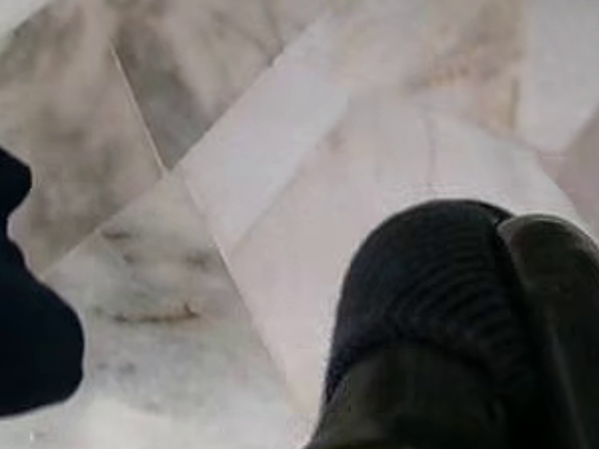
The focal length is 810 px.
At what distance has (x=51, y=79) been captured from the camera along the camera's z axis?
38.49 inches

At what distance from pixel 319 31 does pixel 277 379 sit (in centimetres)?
39.2

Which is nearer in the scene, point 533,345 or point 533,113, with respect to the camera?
point 533,345

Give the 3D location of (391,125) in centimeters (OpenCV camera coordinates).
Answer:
(9.8, -10.5, 84.7)

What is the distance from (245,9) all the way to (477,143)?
0.328m

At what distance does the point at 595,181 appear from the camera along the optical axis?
0.772 meters

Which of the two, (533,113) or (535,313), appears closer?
(535,313)

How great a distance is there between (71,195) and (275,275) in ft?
0.850

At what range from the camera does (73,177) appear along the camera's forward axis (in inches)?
36.13

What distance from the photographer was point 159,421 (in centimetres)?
79.0

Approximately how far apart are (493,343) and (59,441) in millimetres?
806

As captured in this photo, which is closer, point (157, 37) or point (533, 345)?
point (533, 345)

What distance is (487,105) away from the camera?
2.715 ft

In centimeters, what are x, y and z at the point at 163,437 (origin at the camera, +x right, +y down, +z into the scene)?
(-12.7, 20.0, 78.4)

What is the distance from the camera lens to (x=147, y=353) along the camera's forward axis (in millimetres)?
819

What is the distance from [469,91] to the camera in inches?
33.00

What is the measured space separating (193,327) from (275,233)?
0.124 meters

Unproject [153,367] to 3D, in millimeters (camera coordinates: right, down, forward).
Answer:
(-142, 140, 812)

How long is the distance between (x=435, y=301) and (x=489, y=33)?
0.841 metres

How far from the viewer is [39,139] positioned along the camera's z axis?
0.949 m

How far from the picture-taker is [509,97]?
2.708 ft
